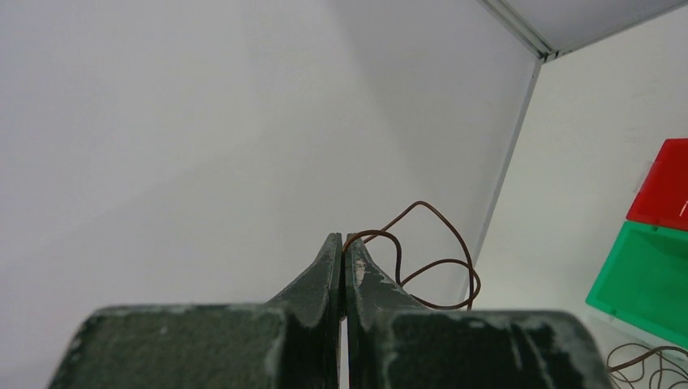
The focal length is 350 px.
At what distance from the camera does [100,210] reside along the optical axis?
0.497 metres

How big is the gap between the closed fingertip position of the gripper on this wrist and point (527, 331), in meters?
0.119

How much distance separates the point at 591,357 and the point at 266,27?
678 millimetres

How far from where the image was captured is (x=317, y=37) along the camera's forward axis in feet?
2.127

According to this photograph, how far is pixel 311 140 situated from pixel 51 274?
427 mm

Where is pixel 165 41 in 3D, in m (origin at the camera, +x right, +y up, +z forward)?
(-0.288, 0.241, 0.543)

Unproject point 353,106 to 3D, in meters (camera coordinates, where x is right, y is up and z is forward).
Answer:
(0.007, 0.171, 0.670)

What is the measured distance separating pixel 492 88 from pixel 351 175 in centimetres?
42.3

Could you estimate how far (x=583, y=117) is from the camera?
26.44 inches

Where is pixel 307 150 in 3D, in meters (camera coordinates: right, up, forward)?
(-0.076, 0.081, 0.629)

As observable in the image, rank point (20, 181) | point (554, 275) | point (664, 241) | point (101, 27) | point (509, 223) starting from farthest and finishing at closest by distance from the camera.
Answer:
point (509, 223), point (554, 275), point (101, 27), point (20, 181), point (664, 241)

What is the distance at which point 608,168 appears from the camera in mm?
584

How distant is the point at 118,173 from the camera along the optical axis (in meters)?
0.509

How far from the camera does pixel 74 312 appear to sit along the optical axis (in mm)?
479

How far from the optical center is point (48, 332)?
0.467 m

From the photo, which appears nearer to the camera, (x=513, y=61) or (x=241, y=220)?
(x=241, y=220)

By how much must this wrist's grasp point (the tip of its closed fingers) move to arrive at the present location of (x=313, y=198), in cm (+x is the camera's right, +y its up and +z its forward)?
(-6.3, 1.4, 48.0)

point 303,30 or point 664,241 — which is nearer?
point 664,241

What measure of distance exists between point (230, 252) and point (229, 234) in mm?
29

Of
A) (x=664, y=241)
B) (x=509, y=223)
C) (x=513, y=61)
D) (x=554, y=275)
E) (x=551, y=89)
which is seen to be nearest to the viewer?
(x=664, y=241)

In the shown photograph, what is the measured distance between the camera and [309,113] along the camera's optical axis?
0.635m

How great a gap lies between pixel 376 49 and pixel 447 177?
0.987ft

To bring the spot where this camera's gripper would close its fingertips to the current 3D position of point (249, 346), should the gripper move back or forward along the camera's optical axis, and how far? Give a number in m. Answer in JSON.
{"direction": "back", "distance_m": 0.118}

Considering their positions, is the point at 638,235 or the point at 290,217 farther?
the point at 290,217

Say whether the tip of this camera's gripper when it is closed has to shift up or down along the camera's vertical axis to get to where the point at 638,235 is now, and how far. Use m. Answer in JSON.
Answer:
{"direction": "down", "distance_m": 0.032}

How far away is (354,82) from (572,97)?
17.90 inches

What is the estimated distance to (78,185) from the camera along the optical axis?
0.488 metres
